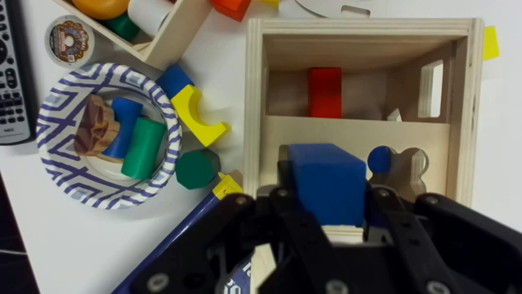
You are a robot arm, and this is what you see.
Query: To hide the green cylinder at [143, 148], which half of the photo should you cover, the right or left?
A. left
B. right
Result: A. left
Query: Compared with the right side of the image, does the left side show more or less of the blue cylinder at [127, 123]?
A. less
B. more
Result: B. more
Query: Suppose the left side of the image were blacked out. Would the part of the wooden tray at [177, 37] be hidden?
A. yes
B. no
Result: A. yes
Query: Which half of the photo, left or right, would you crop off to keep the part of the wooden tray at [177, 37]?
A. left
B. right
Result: B. right
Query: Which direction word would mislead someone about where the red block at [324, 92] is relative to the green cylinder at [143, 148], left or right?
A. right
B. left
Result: B. left
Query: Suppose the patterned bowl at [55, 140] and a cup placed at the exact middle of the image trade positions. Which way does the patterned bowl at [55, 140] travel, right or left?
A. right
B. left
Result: A. right
